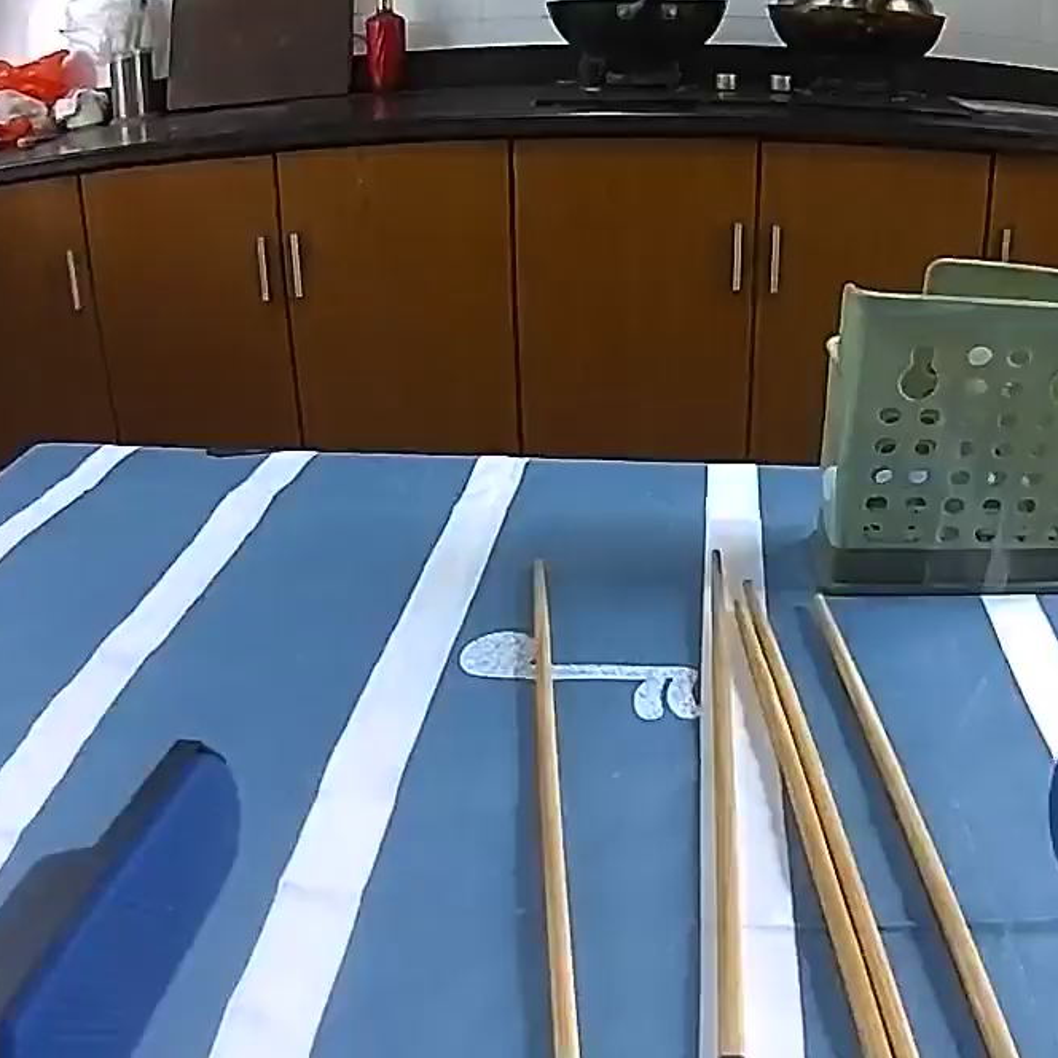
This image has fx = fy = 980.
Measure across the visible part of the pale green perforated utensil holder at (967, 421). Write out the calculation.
Real span: about 16.0 cm
Opposite edges: (960, 590), (992, 262)
Apparent span = sqrt((992 - 960)^2 + (590 - 262)^2) = 330 px
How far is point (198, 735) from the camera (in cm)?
34.6
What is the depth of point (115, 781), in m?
0.32
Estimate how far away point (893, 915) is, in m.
0.28
